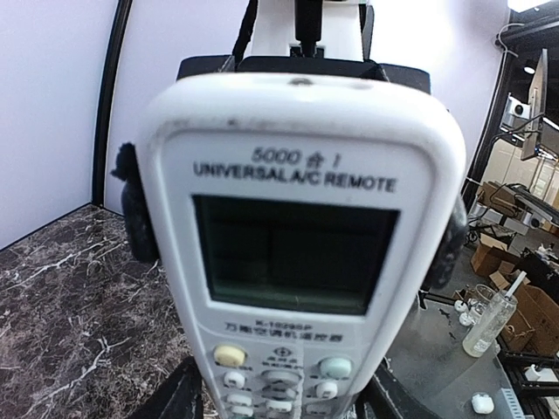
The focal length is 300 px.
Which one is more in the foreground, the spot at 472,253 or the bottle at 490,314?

bottle at 490,314

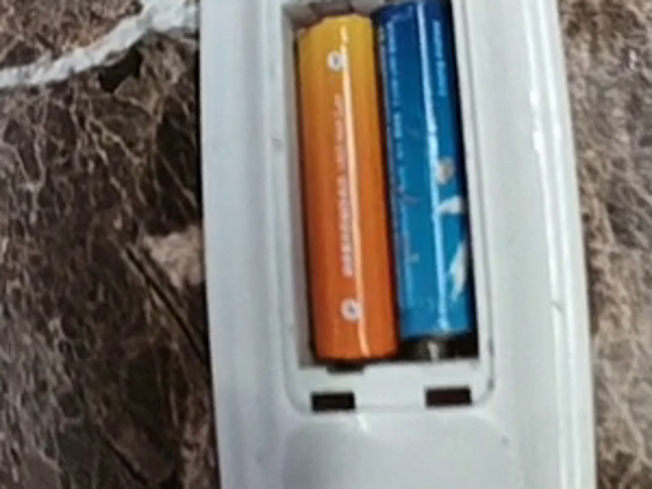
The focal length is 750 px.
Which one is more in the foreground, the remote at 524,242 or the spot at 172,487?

remote at 524,242

